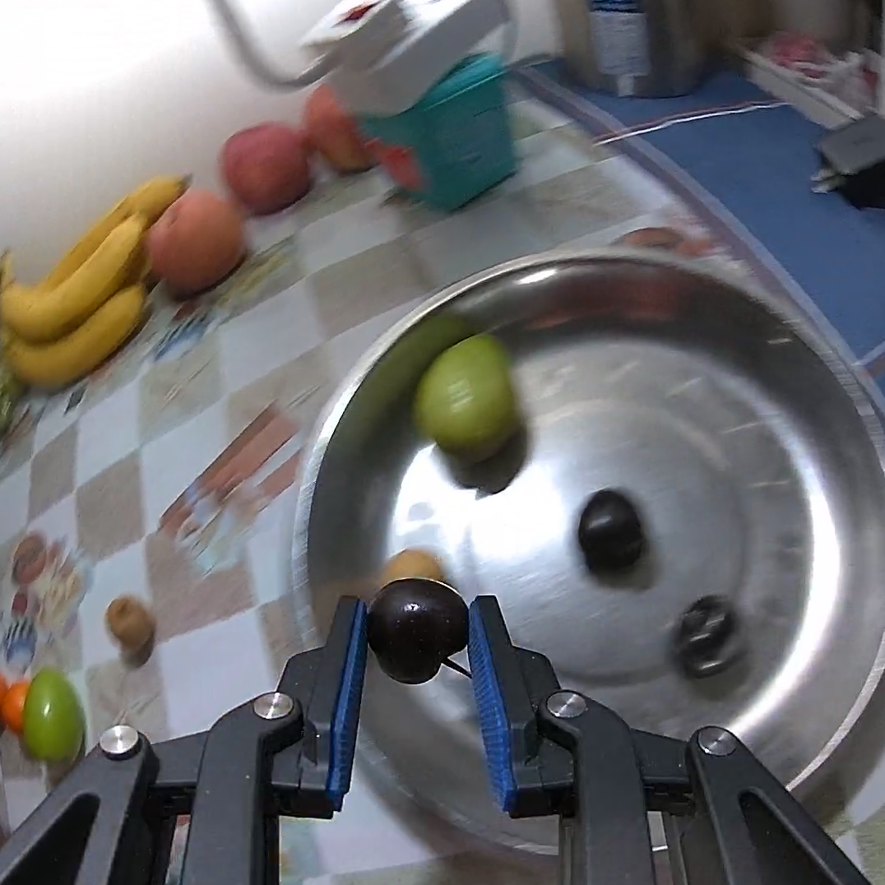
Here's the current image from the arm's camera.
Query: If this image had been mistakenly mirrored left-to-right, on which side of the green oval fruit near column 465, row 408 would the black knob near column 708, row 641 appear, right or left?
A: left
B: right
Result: A
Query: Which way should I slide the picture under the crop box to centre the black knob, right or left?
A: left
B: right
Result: A
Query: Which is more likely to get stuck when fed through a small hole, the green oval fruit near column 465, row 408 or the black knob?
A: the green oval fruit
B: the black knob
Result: A
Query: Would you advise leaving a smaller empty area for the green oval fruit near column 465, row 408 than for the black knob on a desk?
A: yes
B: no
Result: B
